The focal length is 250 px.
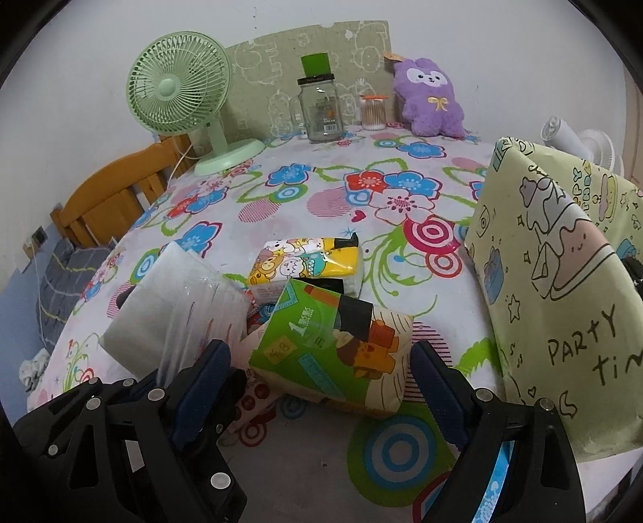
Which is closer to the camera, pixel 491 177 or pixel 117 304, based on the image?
pixel 491 177

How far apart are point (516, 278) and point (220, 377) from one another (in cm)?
14.3

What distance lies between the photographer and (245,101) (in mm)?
488

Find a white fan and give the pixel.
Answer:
[570,138]

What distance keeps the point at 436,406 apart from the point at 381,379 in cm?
3.0

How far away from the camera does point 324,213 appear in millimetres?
248

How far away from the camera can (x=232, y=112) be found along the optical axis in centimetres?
50.6

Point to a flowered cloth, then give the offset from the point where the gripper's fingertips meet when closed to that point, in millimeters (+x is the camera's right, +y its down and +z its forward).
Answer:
(321,188), offset (2, -142, 159)

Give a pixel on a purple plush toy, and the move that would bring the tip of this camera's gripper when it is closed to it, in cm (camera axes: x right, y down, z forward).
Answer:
(430, 98), offset (21.6, -38.3, 22.9)

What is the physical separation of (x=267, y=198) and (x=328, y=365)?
0.808 feet

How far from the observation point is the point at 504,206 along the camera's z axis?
0.099m

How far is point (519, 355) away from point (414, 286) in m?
0.090

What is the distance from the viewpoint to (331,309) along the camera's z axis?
0.403 ft

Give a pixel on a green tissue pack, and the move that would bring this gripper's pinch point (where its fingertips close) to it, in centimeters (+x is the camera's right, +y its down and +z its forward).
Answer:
[333, 345], offset (0.5, -0.4, -1.8)

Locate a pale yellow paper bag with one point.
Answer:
(563, 281)

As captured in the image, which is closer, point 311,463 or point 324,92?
point 311,463

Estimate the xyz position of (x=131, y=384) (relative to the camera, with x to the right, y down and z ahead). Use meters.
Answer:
(-0.091, 0.052, 0.085)

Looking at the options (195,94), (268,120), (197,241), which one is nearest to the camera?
(197,241)

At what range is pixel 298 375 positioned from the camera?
4.09 inches

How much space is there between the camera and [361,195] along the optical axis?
10.26 inches

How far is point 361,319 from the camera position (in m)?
0.121

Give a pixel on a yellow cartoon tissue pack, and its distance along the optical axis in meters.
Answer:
(309, 262), 0.159 meters

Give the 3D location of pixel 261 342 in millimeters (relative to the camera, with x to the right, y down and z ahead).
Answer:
(-27, 32, 112)
